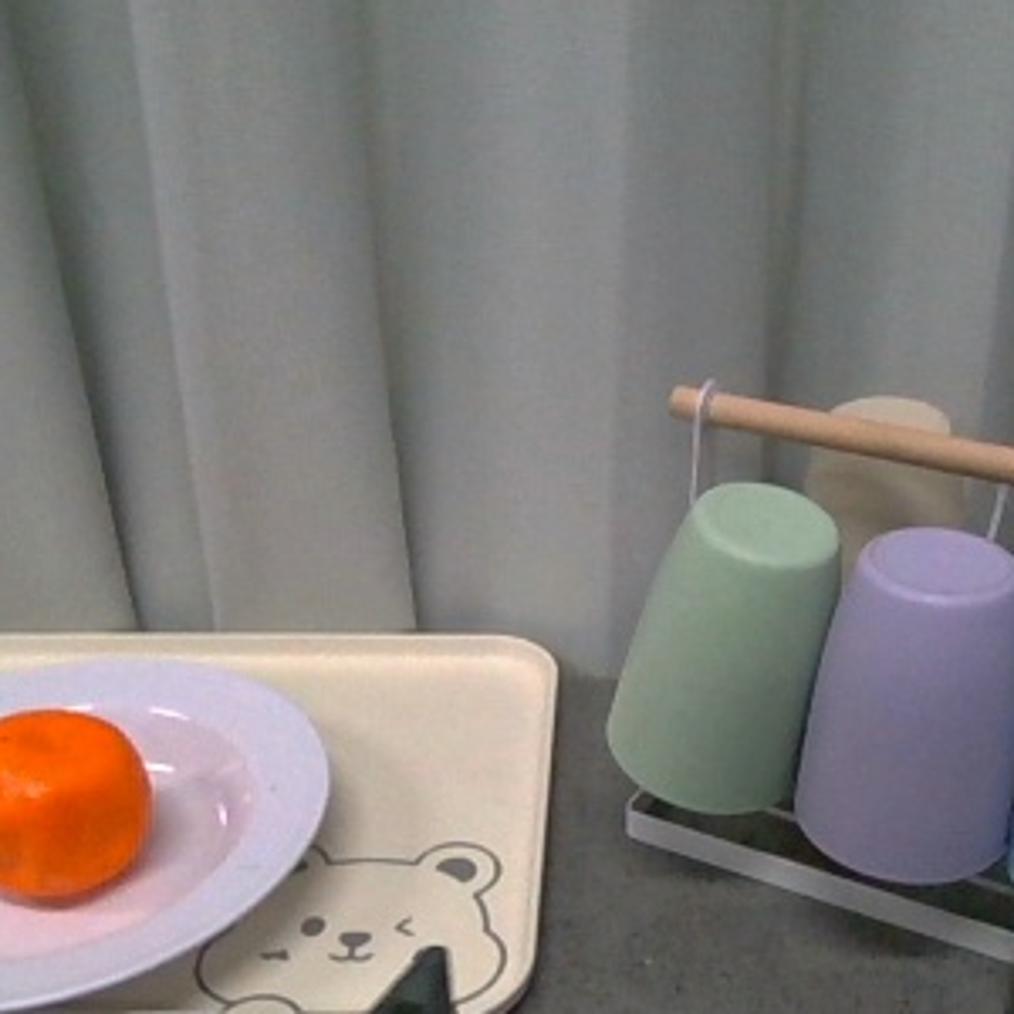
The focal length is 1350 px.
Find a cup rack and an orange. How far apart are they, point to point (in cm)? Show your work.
Cup rack: at (978, 914), depth: about 50.9 cm
Orange: at (45, 806), depth: about 50.7 cm
Offset in the image plane: about 35.5 cm
Depth offset = 50.9 - 50.7 = 0.2 cm
Straight-line distance = sqrt(offset in the image plane^2 + depth offset^2) = sqrt(35.5^2 + 0.2^2) = 35.5 cm
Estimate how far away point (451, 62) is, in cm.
55.9
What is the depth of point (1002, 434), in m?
0.635
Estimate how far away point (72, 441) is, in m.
0.646
